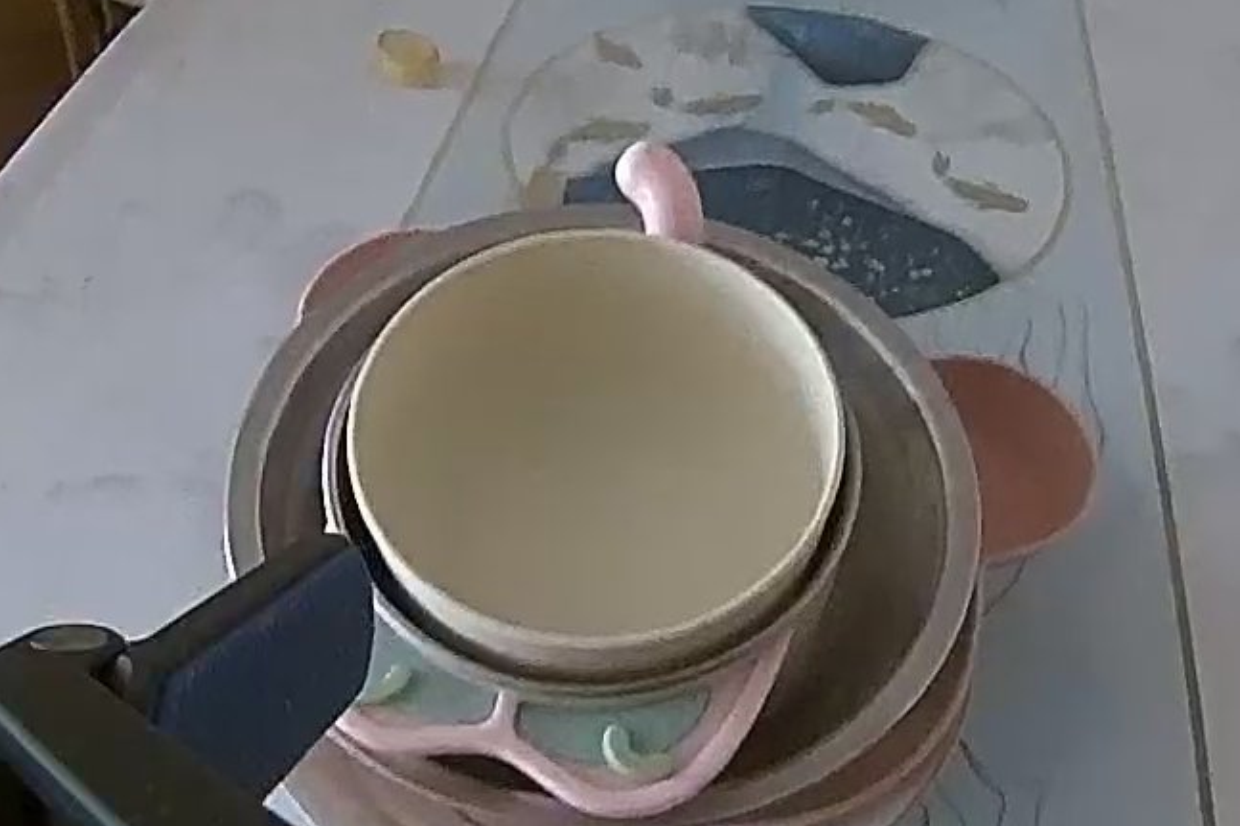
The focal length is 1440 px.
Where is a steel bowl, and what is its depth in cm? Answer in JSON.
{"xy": [901, 460], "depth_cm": 36.7}
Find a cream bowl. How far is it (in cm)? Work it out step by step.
Position in the image: (595, 451)
Endpoints: (363, 520), (835, 383)
Apparent span = sqrt((835 - 363)^2 + (520 - 383)^2) = 491 px
Actual span: about 10.9 cm
Depth = focal length * actual span / apparent span = 1440 * 10.9 / 491 = 32.0 cm
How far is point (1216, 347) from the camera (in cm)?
54.3
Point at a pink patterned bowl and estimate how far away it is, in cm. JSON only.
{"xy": [566, 738], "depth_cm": 27.9}
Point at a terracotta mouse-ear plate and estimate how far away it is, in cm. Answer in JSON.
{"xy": [1026, 451], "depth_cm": 40.9}
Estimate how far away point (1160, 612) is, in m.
0.43
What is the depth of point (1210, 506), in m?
0.47
